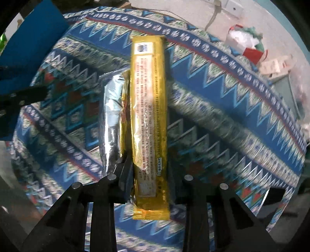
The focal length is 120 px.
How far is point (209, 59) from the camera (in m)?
0.12
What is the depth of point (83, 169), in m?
0.14
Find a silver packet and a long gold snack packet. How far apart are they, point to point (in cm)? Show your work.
Silver packet: at (111, 124), depth ≈ 11.1 cm
Long gold snack packet: at (148, 108), depth ≈ 10.6 cm
Difference across the image ≈ 3.8 cm
Depth difference = 11.1 − 10.6 = 0.5 cm
Total distance = √(difference across the image² + depth difference²) = √(3.8² + 0.5²) = 3.8 cm
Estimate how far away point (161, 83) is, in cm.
10.7
